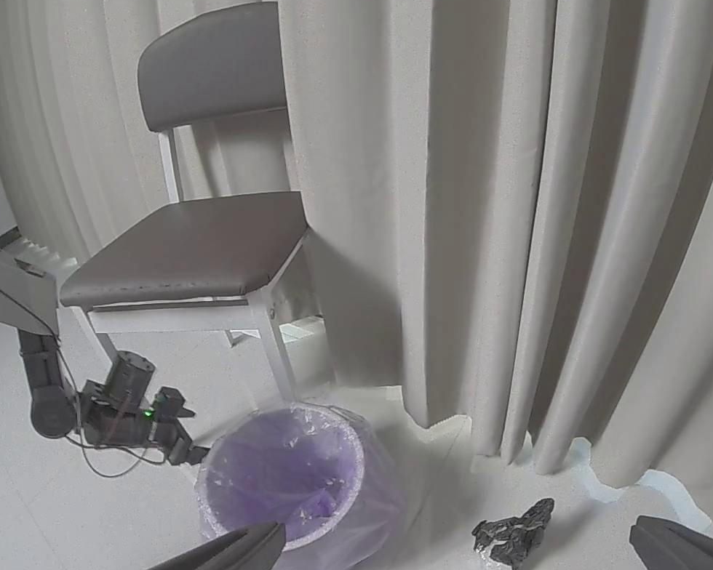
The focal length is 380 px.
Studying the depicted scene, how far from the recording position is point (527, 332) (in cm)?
47.1

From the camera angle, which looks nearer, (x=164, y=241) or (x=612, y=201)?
(x=612, y=201)

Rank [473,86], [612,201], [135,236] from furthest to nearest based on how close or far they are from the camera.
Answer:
[135,236] → [473,86] → [612,201]

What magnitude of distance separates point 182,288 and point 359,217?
298 mm

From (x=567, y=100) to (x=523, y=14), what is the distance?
0.098 meters

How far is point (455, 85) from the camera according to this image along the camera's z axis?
42.4cm

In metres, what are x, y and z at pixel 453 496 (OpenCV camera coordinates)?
(0.169, 0.396, 0.622)

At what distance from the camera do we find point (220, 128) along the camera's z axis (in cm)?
83.5

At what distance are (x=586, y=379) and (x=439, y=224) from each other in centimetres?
30.8

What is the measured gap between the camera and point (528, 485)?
1.997 ft

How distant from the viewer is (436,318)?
0.597 metres

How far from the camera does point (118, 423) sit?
0.454m

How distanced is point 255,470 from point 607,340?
54.1 cm

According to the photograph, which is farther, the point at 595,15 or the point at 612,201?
the point at 612,201

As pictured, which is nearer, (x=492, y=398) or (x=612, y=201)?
(x=612, y=201)

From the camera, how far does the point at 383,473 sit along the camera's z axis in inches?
19.27

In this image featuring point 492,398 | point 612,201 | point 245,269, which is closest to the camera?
point 612,201

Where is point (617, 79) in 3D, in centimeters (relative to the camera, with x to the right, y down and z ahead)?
(26.2, -23.4, 32.2)

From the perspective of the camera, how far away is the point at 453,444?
2.374 ft

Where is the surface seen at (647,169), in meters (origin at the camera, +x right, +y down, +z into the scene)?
(0.285, -0.129, 0.306)

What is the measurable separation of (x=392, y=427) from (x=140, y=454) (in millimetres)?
601

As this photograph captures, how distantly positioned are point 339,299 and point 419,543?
0.472 meters

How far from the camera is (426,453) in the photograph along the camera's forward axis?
71.7cm
